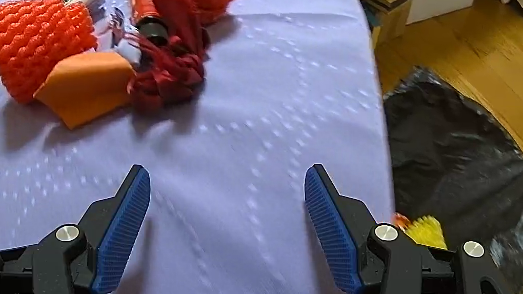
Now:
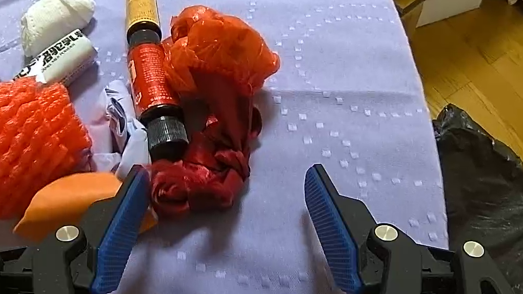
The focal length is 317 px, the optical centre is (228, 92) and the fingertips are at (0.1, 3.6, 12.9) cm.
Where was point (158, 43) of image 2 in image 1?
out of view
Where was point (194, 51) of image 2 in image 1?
out of view
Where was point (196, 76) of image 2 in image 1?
out of view
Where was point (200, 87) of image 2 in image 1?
[180, 4]
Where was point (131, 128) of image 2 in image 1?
[127, 29]
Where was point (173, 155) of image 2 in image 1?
[156, 42]
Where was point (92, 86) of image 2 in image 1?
[100, 20]
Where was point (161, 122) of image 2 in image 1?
[150, 26]
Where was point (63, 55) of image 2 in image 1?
out of view
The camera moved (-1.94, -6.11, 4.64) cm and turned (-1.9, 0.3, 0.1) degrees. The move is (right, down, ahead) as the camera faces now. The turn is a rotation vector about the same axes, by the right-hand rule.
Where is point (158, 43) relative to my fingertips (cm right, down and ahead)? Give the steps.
Match in image 1: out of view, so can't triangulate
Estimated depth ~ 18.2 cm
Right of the camera = (x - centre x) * depth / focal length = (158 - 228) * 18.2 / 317 = -4.0 cm
Down from the camera = (y - centre y) * depth / focal length = (43 - 92) * 18.2 / 317 = -2.8 cm
Offset = (right, down, depth) - fingertips = (-4.0, -2.8, 18.2) - (0.1, 3.6, 12.9) = (-4.1, -6.4, 5.3) cm
Is that point where the fingertips would close? no
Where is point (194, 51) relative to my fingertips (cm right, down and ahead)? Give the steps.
Match in image 1: out of view, so can't triangulate
Estimated depth ~ 14.3 cm
Right of the camera = (x - centre x) * depth / focal length = (194 - 228) * 14.3 / 317 = -1.5 cm
Down from the camera = (y - centre y) * depth / focal length = (51 - 92) * 14.3 / 317 = -1.8 cm
Offset = (right, down, depth) - fingertips = (-1.5, -1.8, 14.3) - (0.1, 3.6, 12.9) = (-1.6, -5.4, 1.4) cm
Is that point where the fingertips would close? no
